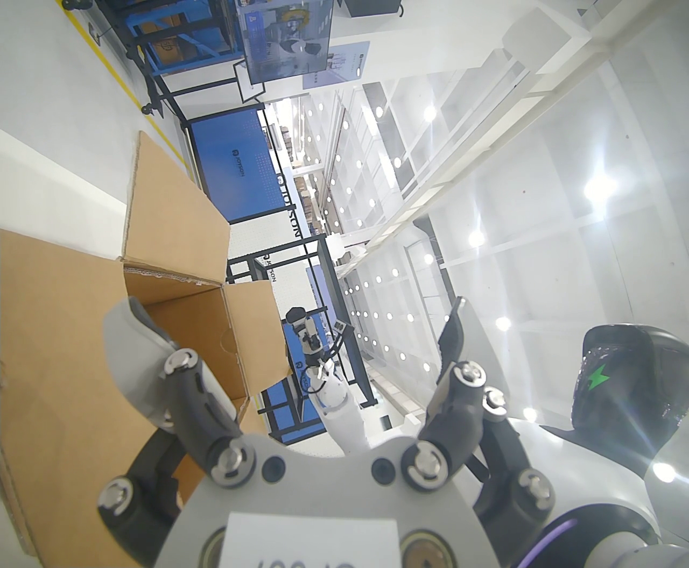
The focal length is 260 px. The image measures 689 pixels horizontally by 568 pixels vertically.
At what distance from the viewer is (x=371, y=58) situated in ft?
9.785

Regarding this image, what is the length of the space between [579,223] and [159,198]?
5103 millimetres

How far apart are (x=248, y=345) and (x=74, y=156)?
1.596 m

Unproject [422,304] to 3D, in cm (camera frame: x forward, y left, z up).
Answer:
(610.6, -222.4, -37.9)

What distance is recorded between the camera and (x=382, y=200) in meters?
5.872

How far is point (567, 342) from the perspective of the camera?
3804 mm

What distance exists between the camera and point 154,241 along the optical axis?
0.249 metres

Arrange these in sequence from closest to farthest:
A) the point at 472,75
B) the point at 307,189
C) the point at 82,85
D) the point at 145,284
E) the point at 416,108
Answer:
the point at 145,284 < the point at 82,85 < the point at 472,75 < the point at 416,108 < the point at 307,189

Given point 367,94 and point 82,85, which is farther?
point 367,94

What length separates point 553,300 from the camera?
3.924 meters

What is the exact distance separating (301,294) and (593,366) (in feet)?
9.759

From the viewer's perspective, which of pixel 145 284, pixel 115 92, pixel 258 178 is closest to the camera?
pixel 145 284

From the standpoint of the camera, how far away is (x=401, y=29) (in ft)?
8.639

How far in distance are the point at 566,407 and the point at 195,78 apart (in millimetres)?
6868

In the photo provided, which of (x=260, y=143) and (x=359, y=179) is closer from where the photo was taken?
(x=260, y=143)

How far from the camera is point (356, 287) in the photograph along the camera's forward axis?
7079 millimetres

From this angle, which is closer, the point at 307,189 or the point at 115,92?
the point at 115,92

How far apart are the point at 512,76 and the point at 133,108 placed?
208.02 inches

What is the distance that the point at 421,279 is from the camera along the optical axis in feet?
20.169

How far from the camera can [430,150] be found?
4865 millimetres

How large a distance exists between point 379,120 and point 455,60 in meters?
1.949

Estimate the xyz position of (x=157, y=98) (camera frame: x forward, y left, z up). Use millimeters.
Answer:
(2306, 1624, 1809)

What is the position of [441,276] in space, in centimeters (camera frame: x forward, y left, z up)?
(569.0, -248.5, 27.9)
